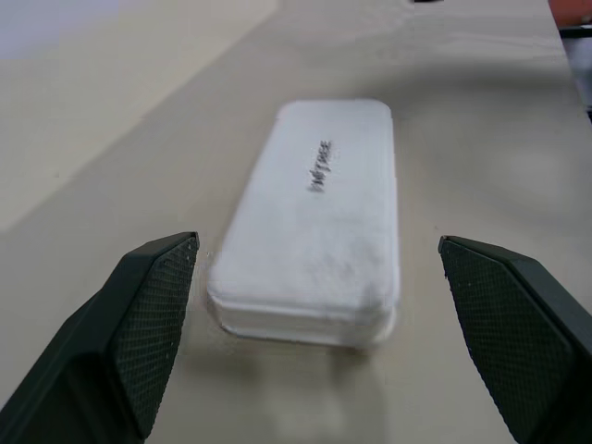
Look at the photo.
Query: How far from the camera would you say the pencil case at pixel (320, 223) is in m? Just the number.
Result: 0.157
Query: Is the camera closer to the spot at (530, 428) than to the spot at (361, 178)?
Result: yes
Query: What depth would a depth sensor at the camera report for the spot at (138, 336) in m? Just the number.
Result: 0.065
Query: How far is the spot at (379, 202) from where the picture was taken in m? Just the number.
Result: 0.164
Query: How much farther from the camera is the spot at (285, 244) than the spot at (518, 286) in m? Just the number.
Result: 0.081
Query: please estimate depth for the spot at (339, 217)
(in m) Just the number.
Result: 0.158
